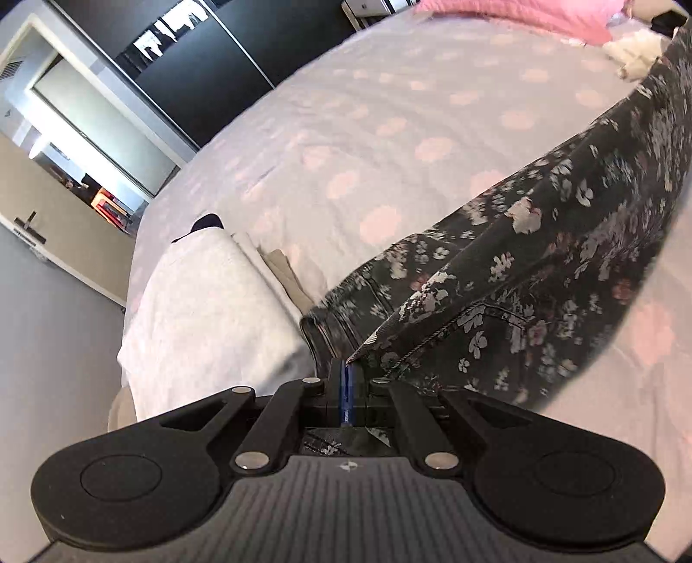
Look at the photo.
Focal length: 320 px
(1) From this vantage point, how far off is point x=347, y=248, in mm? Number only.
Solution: 464
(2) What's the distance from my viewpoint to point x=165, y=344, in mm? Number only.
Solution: 335
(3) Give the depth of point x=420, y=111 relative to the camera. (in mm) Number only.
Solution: 558
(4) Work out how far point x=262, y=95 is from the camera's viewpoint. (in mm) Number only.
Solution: 1771
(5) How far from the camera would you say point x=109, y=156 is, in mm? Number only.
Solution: 2155
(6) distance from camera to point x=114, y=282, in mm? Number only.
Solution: 1582
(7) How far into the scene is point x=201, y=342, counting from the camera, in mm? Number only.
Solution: 320
